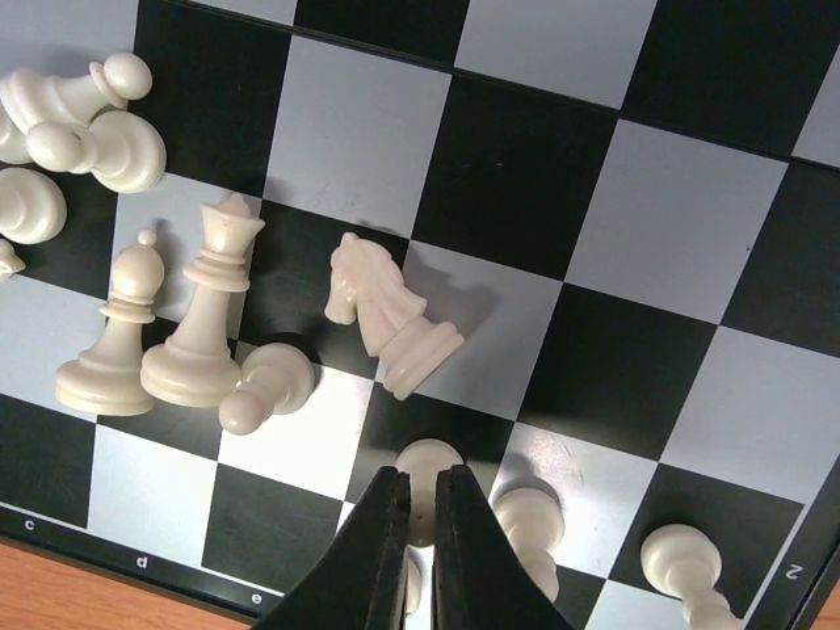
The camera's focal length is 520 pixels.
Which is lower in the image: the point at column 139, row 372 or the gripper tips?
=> The gripper tips are lower in the image.
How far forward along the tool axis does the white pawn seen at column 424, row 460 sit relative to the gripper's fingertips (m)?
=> Approx. 0.012 m.
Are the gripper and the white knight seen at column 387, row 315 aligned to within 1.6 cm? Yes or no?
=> No
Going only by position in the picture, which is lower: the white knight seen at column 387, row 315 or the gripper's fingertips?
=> In the picture, the gripper's fingertips appear lower than the white knight seen at column 387, row 315.
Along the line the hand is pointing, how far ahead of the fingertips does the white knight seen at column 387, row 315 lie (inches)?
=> Something like 0.6 in.
